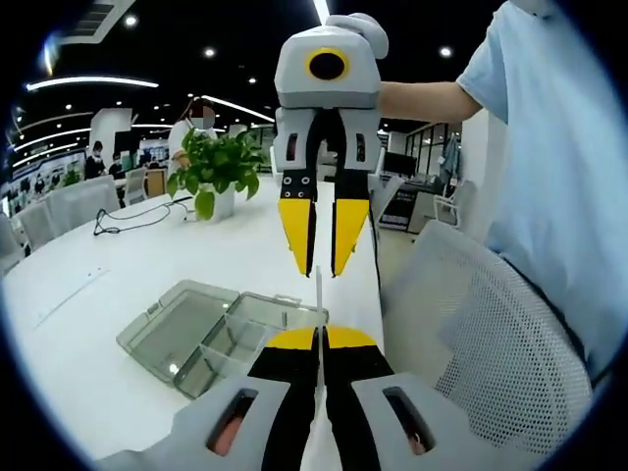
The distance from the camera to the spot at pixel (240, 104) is 4.385 m.
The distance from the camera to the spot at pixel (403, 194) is 2.865 m.
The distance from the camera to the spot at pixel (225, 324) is 0.207 m.
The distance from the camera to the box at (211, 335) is 0.181 m.
